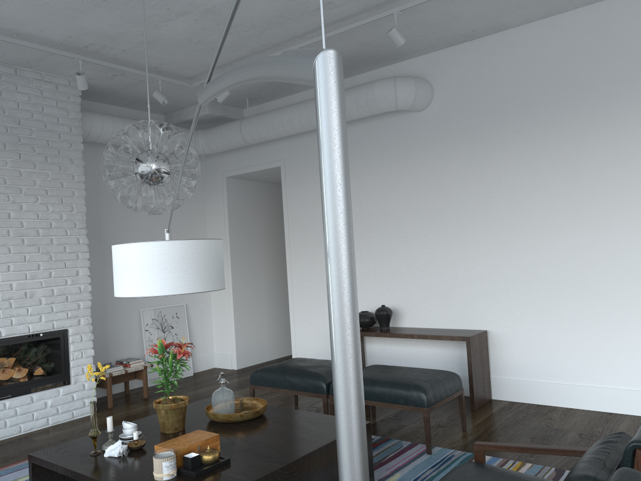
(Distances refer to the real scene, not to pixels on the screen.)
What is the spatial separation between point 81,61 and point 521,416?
463cm

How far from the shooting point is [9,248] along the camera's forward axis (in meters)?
4.80

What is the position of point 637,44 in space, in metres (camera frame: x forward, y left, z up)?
(4.21, -2.40, 1.48)

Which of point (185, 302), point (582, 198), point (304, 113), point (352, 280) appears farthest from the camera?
point (185, 302)

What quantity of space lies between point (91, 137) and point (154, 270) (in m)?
4.18

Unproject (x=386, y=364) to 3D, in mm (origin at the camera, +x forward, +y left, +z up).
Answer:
(5632, -670, -1254)

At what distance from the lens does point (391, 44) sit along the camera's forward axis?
16.4 ft

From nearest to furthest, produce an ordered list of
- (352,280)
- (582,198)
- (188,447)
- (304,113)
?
1. (352,280)
2. (188,447)
3. (582,198)
4. (304,113)

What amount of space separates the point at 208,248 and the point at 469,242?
11.3 feet

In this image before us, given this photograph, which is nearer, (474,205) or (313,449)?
(313,449)

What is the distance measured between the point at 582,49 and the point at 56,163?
4.69m

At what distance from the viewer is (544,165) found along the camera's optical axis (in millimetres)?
4643

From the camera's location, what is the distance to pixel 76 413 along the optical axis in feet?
16.9

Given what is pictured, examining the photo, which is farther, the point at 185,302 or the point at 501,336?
the point at 185,302

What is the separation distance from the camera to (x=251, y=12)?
13.6 ft

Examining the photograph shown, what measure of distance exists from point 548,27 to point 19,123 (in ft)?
15.2

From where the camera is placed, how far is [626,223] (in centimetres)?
428

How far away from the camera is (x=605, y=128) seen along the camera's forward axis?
14.3 ft

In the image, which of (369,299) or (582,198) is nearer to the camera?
(582,198)

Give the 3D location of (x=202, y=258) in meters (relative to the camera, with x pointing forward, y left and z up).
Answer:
(2.10, 0.45, -0.07)

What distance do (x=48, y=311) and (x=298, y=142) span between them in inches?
122

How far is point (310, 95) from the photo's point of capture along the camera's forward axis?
618 centimetres

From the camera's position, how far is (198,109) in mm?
1164
